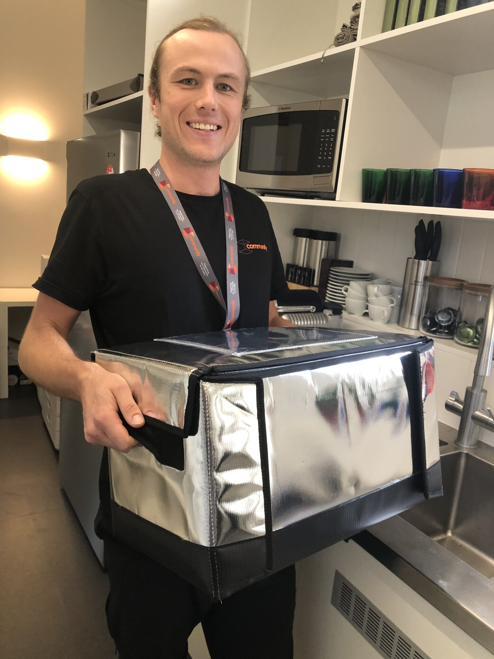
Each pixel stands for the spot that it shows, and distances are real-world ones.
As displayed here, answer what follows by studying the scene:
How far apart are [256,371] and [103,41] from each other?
2.93 m

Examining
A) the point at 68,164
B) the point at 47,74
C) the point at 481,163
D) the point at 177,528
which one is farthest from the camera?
the point at 47,74

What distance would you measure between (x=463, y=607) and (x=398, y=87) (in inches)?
53.0

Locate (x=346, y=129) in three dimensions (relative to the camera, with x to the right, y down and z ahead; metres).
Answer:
(0.29, -0.57, 1.48)

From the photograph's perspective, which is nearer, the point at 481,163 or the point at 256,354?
the point at 256,354

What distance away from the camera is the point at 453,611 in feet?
2.54

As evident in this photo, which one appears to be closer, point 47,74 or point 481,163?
point 481,163

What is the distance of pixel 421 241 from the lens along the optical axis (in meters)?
1.61

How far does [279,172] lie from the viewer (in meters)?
1.76

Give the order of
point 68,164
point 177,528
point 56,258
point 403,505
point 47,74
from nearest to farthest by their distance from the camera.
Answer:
point 177,528, point 403,505, point 56,258, point 68,164, point 47,74

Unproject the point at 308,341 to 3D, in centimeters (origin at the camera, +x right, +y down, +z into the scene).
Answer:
(9, 2, 72)

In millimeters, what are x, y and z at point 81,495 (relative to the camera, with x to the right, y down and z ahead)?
(-691, 693, 2146)

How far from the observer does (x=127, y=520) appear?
685 mm

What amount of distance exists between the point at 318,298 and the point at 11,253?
9.85 ft

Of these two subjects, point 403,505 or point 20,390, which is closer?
point 403,505

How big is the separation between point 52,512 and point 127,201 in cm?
183

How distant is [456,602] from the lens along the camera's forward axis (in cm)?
77

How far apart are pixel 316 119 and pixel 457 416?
988 millimetres

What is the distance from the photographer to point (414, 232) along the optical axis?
5.61ft

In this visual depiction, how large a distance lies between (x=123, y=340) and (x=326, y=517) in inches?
20.6

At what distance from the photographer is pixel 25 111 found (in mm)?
3650

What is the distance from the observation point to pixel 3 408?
336 centimetres

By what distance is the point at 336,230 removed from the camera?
205cm
